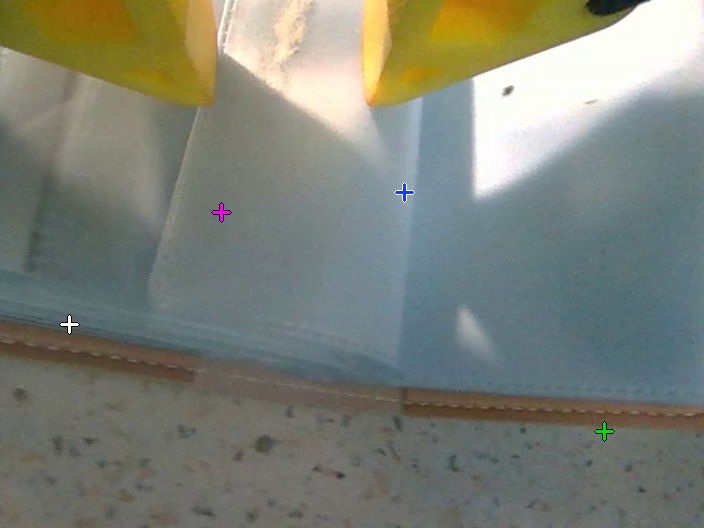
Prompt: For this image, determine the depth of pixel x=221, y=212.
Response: 10.2 cm.

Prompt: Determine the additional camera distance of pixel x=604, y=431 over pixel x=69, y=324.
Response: 7.3 cm.

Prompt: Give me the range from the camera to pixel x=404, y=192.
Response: 12.9 cm.

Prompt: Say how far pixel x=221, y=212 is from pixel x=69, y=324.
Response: 3.2 cm.

